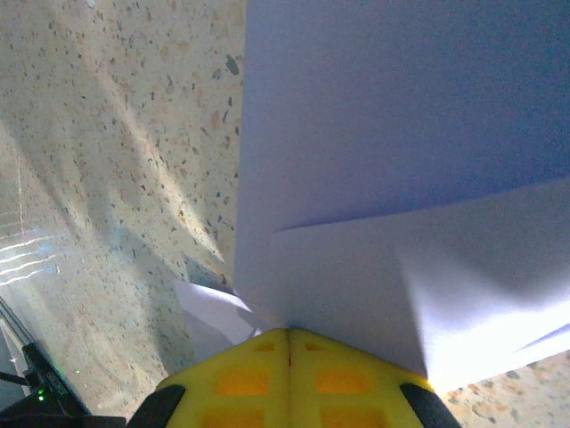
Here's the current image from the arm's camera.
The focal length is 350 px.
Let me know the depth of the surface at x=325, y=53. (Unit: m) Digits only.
0.06
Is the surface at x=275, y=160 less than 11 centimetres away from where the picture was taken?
yes
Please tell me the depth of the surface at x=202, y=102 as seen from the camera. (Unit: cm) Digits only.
9
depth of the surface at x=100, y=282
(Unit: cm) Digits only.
18
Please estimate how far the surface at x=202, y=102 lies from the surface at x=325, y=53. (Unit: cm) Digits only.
4
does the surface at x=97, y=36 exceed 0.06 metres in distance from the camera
yes
